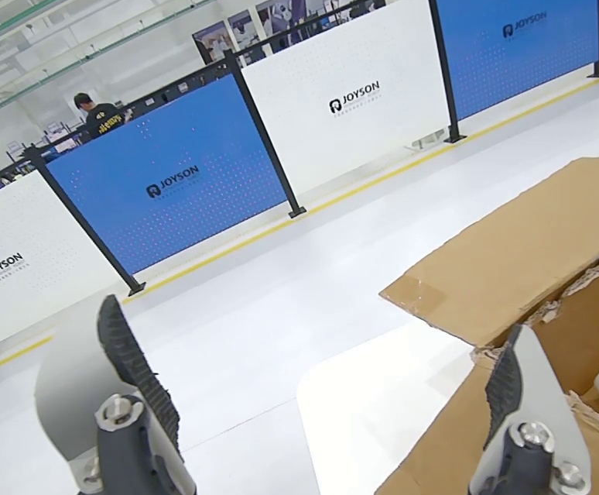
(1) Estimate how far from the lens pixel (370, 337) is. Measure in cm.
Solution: approximately 149.7 cm
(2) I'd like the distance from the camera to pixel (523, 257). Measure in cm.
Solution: approximately 33.3 cm
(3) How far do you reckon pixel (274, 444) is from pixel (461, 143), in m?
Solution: approximately 2.626 m
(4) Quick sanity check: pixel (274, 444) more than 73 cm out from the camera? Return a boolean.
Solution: true
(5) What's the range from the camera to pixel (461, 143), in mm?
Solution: approximately 2925 mm
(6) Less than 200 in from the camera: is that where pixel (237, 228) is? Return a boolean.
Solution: true
